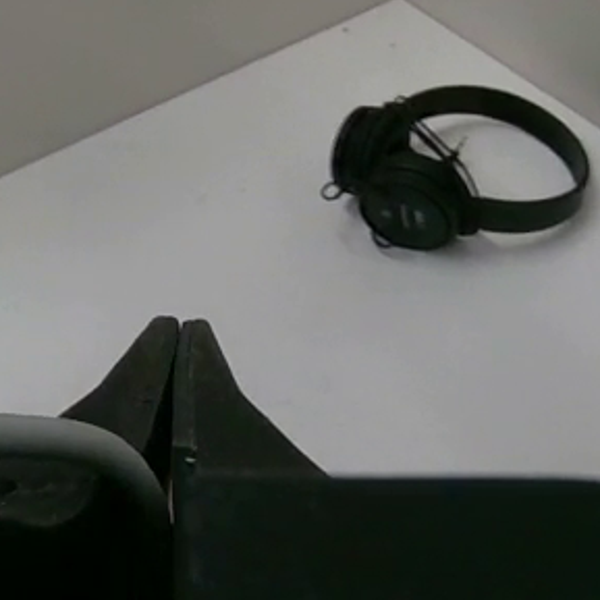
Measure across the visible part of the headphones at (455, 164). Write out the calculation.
True size ~ 17.8 cm
Edge pixels: (325, 187), (579, 143)
Apparent size = sqrt((579 - 325)**2 + (187 - 143)**2) = 258 px
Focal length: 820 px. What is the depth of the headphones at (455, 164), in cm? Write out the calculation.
Depth = focal length * true size / apparent size = 820 * 17.8 / 258 = 56.6 cm
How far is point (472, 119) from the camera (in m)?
0.639
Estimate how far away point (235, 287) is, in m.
0.579
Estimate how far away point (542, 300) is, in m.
0.505
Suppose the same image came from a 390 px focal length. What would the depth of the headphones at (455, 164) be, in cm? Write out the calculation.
Depth = focal length * true size / apparent size = 390 * 17.8 / 258 = 26.9 cm
